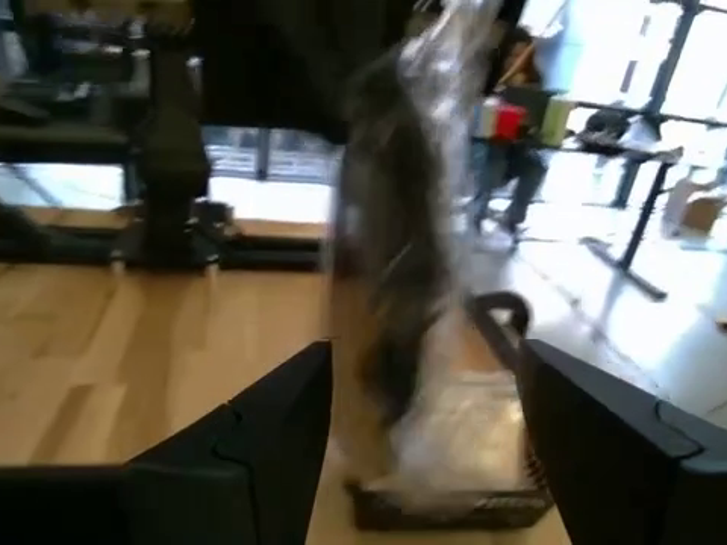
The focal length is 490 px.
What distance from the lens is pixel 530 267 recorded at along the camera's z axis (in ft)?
9.821

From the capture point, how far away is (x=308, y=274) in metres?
0.663

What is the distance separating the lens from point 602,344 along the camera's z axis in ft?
7.454

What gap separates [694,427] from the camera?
6.3 cm

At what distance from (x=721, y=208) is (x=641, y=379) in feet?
8.446

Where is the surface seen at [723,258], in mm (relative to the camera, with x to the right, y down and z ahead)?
(2743, -109, 3601)

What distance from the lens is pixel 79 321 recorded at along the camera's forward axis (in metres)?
0.504

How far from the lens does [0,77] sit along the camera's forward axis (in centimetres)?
107.3

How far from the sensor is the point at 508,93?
2.400 m

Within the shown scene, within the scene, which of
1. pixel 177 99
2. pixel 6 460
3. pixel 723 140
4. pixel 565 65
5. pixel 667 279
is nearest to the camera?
pixel 6 460

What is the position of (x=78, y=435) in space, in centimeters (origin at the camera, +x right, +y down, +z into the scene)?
(-21.3, 12.2, 37.6)

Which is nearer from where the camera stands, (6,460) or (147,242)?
(6,460)

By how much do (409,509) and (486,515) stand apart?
5.7 centimetres

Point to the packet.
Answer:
[408,258]

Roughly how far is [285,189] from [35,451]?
3.305 meters

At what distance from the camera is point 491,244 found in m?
3.242

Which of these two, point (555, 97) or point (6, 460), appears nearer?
point (6, 460)

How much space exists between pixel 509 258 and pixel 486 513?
9.458 ft
